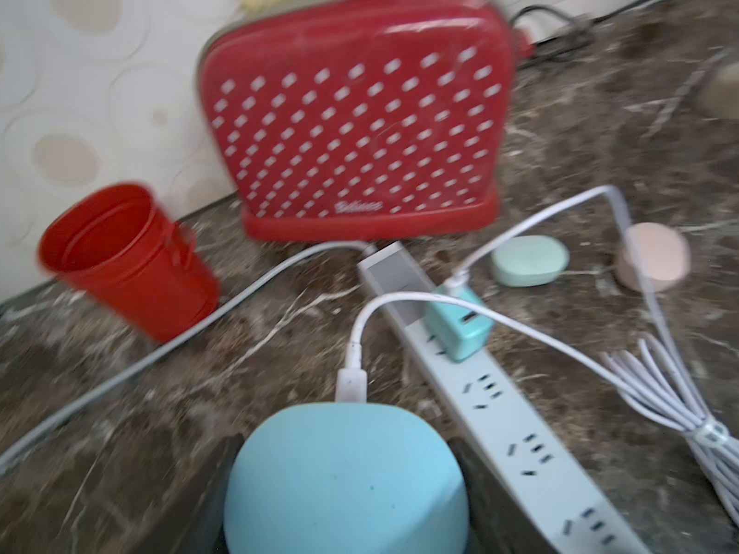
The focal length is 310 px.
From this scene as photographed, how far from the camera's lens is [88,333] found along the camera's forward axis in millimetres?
312

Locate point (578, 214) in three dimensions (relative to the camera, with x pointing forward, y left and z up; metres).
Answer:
(0.343, -0.214, 0.061)

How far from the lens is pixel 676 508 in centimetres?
21.3

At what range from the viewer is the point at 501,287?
0.998 ft

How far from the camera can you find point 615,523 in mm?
186

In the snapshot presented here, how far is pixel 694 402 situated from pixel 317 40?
33.0cm

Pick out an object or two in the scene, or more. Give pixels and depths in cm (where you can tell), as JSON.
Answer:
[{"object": "strip", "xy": [520, 430], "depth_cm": 21.3}, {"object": "white cable", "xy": [386, 301]}, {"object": "charger", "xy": [457, 325], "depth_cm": 20.5}, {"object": "blue case", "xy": [345, 479], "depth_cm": 7.0}, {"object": "cup", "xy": [127, 259], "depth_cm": 21.9}]

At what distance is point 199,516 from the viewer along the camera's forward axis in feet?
0.207

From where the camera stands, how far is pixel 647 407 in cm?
24.4

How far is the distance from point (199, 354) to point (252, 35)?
0.257 m

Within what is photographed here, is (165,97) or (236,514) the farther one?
(165,97)

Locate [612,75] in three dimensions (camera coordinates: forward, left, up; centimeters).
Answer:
(46.4, -33.4, 26.3)

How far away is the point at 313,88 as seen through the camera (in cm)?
21.7

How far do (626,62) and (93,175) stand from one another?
28.79 inches

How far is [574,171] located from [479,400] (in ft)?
0.951

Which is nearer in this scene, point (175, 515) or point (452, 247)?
point (175, 515)

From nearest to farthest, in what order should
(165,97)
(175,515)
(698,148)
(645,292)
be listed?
1. (175,515)
2. (645,292)
3. (165,97)
4. (698,148)

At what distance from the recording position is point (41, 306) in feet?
1.106
